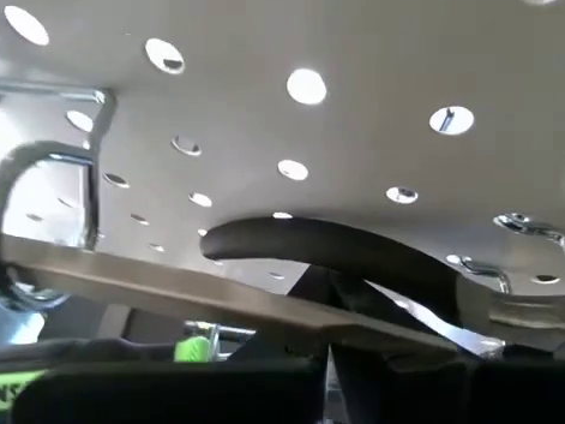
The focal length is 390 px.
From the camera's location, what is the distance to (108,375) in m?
0.035

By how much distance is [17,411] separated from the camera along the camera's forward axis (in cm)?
3.6

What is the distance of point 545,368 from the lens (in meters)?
0.034

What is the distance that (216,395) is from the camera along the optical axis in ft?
0.115

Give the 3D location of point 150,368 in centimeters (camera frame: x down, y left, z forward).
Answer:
(1.4, 1.2, 3.5)

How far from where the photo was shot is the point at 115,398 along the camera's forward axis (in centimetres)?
3.5

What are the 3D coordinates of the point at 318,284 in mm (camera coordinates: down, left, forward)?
(17, -8, 90)

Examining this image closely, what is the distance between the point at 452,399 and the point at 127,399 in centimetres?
3.1

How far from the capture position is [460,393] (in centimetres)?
3.7

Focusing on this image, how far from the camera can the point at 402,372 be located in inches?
1.90

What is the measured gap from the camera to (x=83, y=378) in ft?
0.114

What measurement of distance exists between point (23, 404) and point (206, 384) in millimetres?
17

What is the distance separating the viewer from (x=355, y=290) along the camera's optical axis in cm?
8.5

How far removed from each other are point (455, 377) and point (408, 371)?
1.0cm

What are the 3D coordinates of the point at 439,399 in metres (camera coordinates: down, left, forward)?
(0.020, -0.017, 0.041)
